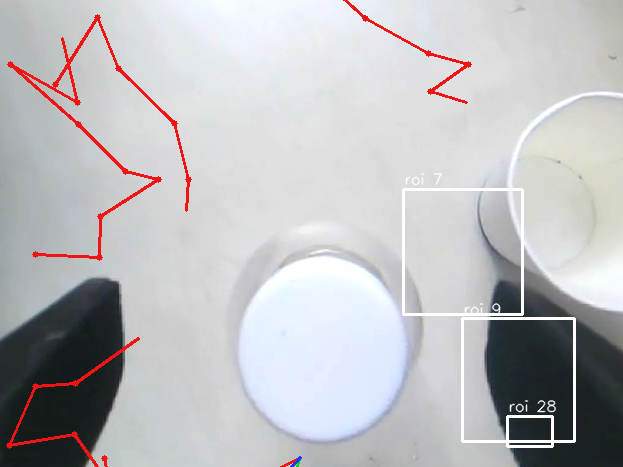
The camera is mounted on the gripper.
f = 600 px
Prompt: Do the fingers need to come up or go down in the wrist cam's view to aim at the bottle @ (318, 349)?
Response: Down.

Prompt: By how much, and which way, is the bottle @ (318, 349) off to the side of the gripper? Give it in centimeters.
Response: Right: 0.2 centimeters.

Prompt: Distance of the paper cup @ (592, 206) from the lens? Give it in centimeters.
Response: 28.6 centimeters.

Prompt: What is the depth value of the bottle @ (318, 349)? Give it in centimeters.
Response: 13.4 centimeters.

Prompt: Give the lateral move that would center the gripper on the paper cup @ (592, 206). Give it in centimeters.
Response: Right: 13.5 centimeters.

